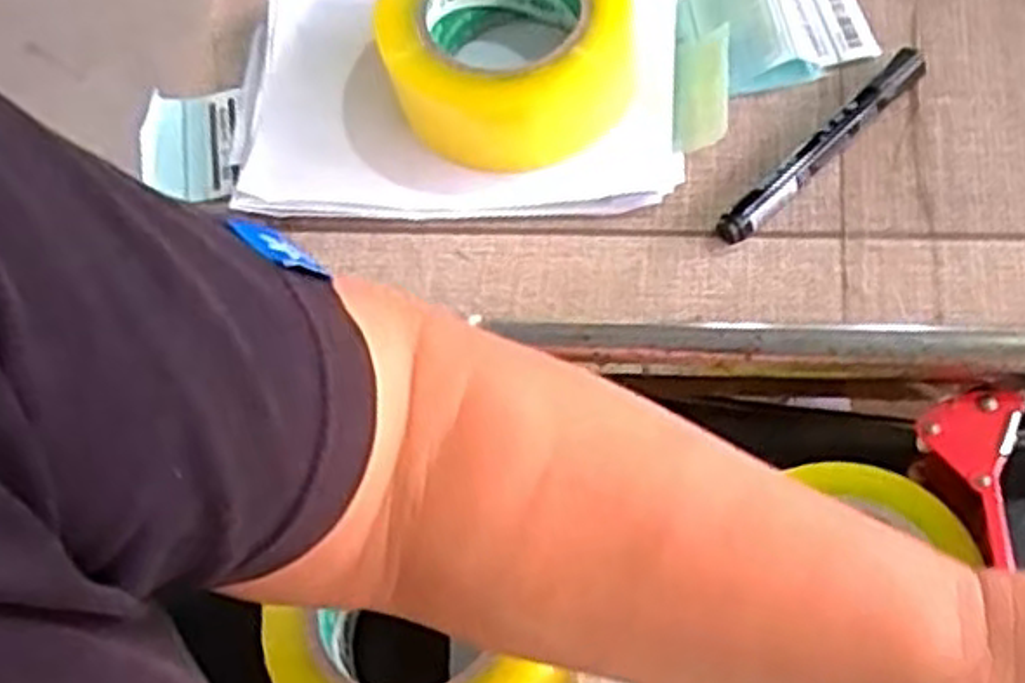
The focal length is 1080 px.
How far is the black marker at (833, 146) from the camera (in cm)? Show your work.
Opposite edges: (722, 242), (922, 55)
Physical size across the view ≈ 13.4 cm
Apparent size = √((922 − 722)² + (242 − 55)²) = 274 px
Depth = focal length × physical size ÷ apparent size = 1080 × 13.4 ÷ 274 = 52.8 cm
